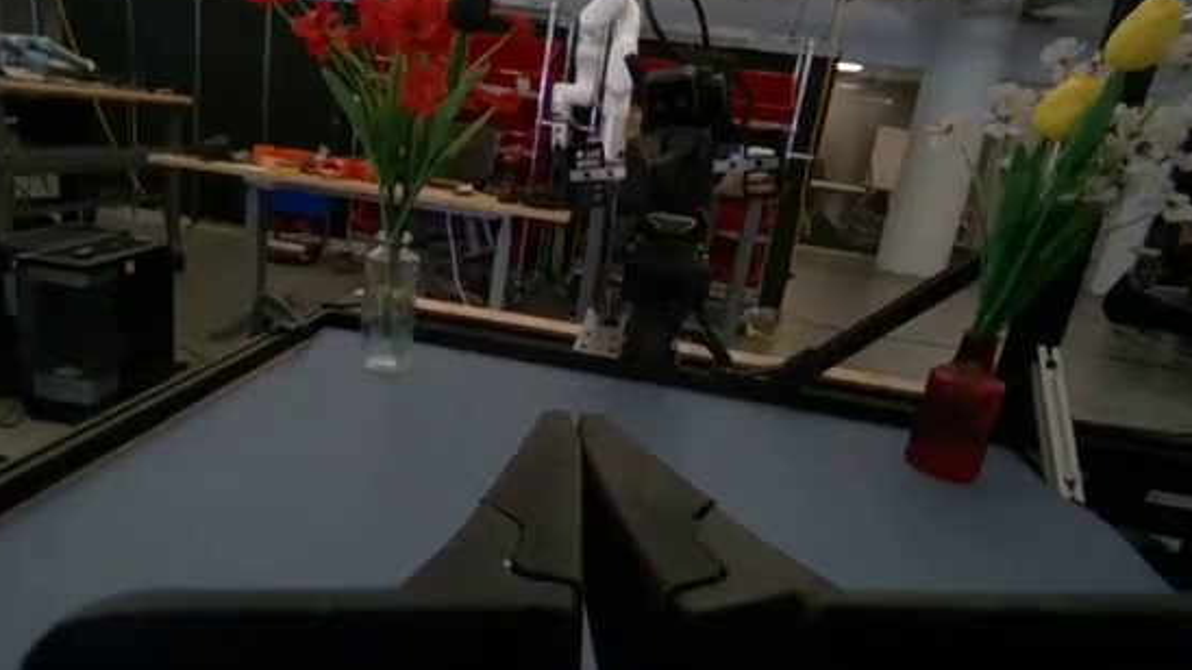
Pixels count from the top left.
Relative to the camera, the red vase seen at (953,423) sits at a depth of 59.4 cm.
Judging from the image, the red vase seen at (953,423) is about 12.7 cm long.
